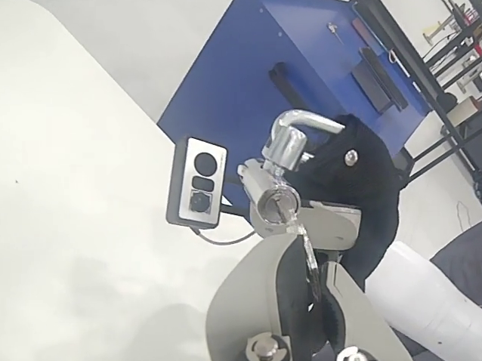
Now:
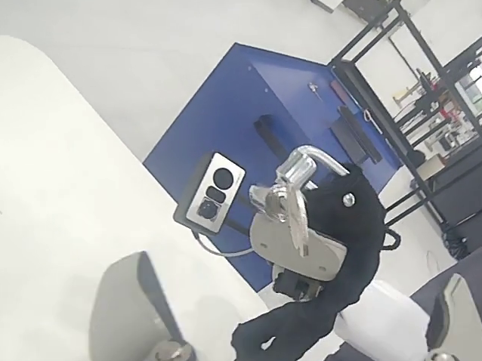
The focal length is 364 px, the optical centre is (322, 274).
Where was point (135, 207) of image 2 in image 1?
[149, 170]
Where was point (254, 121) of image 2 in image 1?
[269, 69]
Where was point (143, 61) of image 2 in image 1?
[155, 10]
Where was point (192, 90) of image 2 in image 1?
[207, 38]
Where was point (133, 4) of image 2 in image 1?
out of view
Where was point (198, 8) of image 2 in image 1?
out of view
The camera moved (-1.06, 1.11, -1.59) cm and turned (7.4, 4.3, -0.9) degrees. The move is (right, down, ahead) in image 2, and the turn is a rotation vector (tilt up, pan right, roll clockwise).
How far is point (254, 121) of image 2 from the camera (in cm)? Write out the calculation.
Same point in image 1: (269, 69)
Lens distortion: small
With the camera's turn undone = (269, 69) rotated by (-7.4, -4.3, 0.9) degrees = (248, 124)
Parallax in x = 248 - 254 = -6 px, too small to triangulate
Depth ≈ 69.5 cm
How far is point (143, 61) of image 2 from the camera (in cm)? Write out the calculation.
Same point in image 1: (155, 10)
Lens distortion: too large to triangulate
Depth ≈ 174.5 cm
